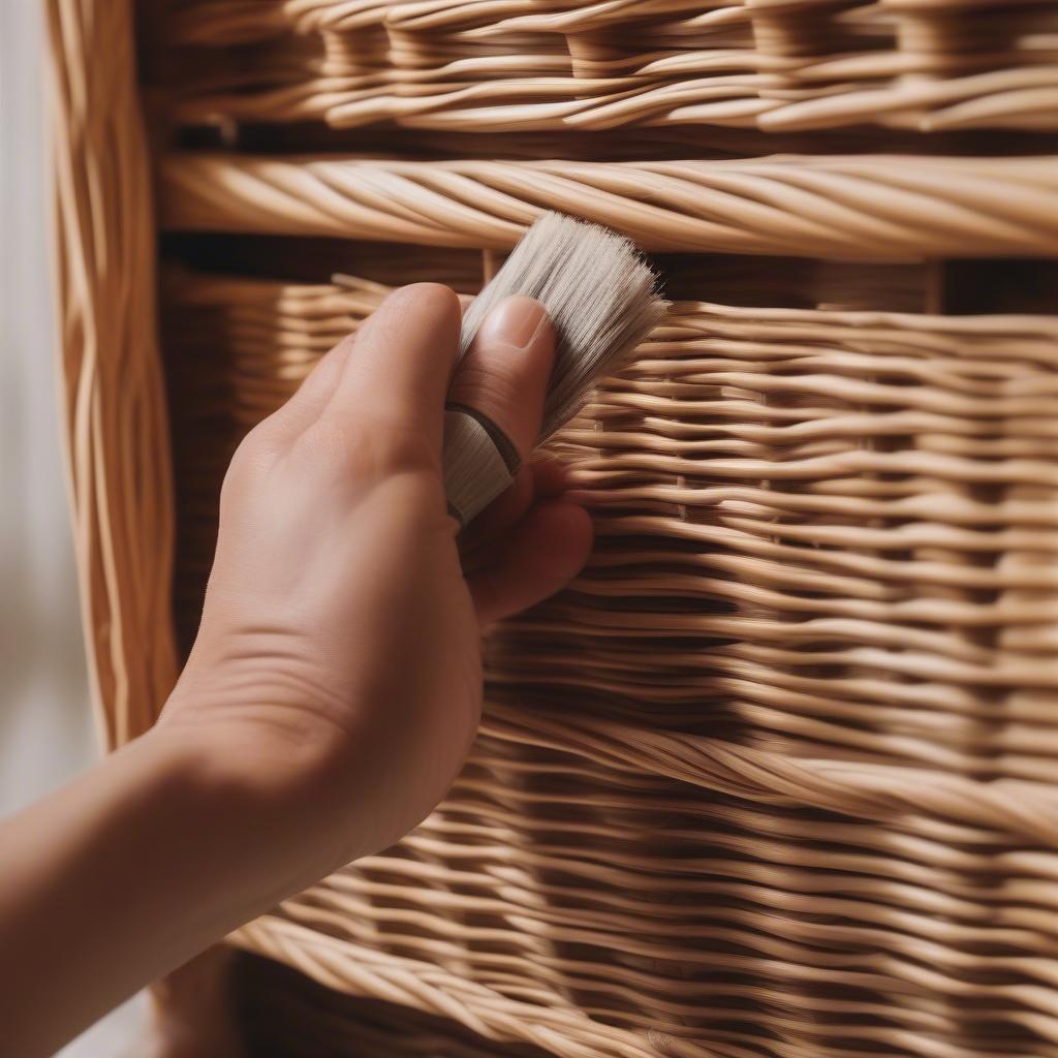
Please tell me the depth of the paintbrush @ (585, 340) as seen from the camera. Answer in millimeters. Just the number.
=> 428
